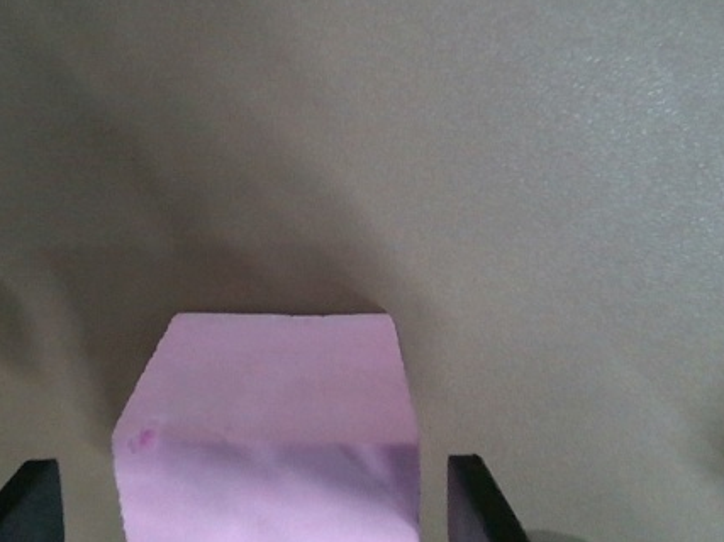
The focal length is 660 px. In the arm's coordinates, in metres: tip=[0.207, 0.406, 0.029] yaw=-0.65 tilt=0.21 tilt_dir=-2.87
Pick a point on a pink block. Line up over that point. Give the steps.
Pink block: pixel (267, 444)
Going straight down, the gripper lands at: (255, 464)
Error right in the picture ≈ 0.008 m
Error up in the picture ≈ 0.025 m
Picture right, in the arm's axes = (cos(yaw), sin(yaw)) = (cos(-0.65), sin(-0.65)) = (0.796, -0.605)
Picture up, in the arm's axes = (-sin(yaw), cos(yaw)) = (0.605, 0.796)
Move = error right × picture right + error up × picture up = 0.008 × (0.796, -0.605) + 0.025 × (0.605, 0.796) = (0.021, 0.015) m
Target = tip + move = (0.207, 0.406) + (0.021, 0.015) = (0.228, 0.421) m
Distance to move = √(0.021² + 0.015²) = 0.026 m
Lined up already (within 0.02 m)? 0.026 ≥ 0.02, so no
